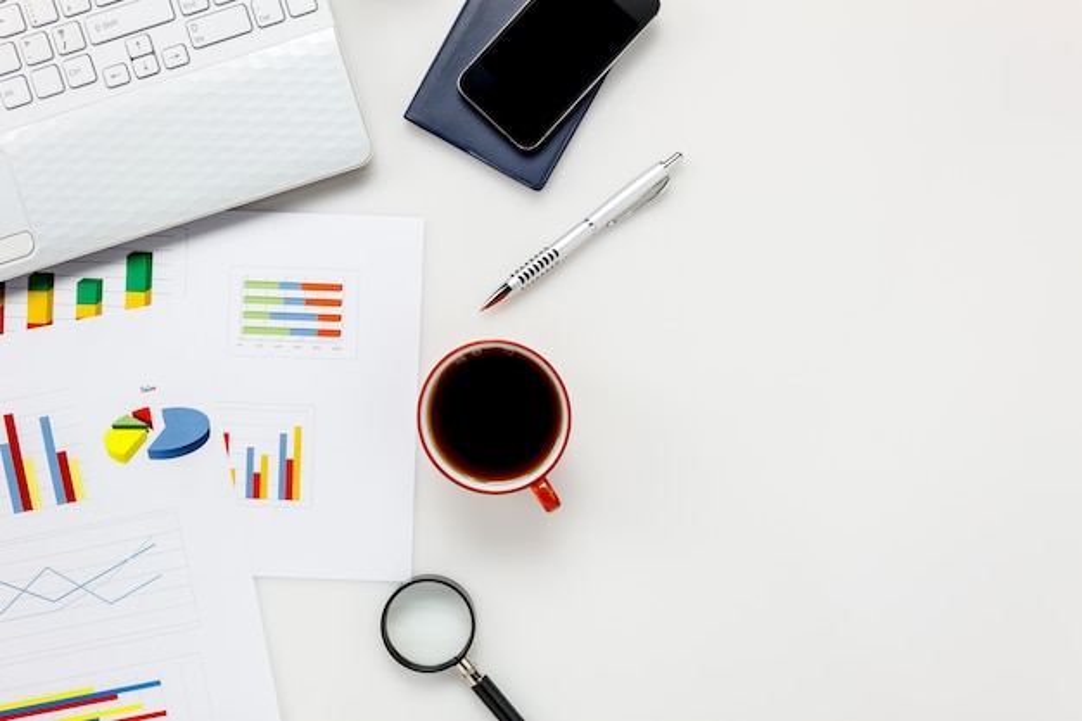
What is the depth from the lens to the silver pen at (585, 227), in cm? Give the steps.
Edge pixels: (480, 310), (683, 157)
True size across the view ≈ 19.2 cm
Size in the image = √((683 − 480)² + (310 − 157)²) = 254 px
Focal length ≈ 970 px
Distance = focal length × true size ÷ size in the image = 970 × 19.2 ÷ 254 = 73.3 cm
